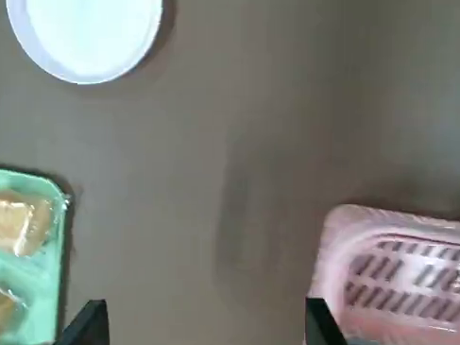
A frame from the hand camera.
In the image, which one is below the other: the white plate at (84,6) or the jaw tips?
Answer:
the jaw tips
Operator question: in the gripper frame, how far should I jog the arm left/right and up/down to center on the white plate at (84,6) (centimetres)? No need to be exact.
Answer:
left by 16 cm, then up by 22 cm
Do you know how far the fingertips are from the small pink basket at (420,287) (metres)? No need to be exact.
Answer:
0.40 m
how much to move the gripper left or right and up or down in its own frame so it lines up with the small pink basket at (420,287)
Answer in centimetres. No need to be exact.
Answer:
right by 25 cm, then down by 12 cm
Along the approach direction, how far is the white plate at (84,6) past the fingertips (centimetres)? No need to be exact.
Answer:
30 cm
